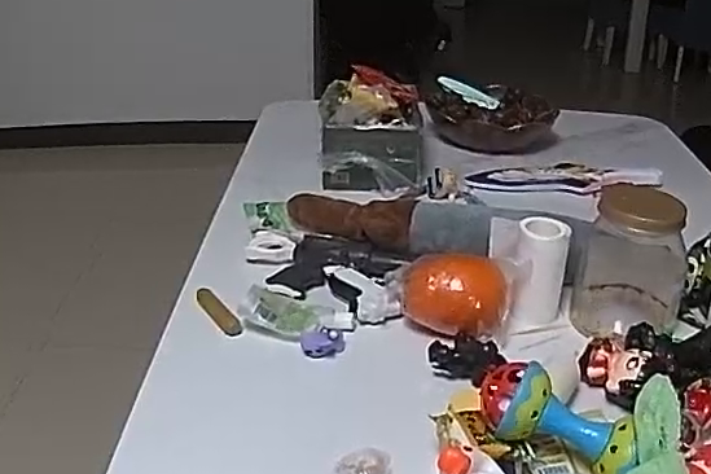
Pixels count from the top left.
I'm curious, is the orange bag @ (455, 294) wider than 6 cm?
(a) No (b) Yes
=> (b)
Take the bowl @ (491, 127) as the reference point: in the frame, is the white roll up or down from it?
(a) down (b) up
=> (a)
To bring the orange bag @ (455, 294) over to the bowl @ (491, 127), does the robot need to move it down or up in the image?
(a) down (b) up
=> (b)
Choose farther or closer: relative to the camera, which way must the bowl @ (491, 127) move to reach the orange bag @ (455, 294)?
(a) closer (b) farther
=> (a)
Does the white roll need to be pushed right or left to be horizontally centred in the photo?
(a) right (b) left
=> (b)
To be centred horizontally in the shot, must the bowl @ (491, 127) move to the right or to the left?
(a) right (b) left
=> (b)
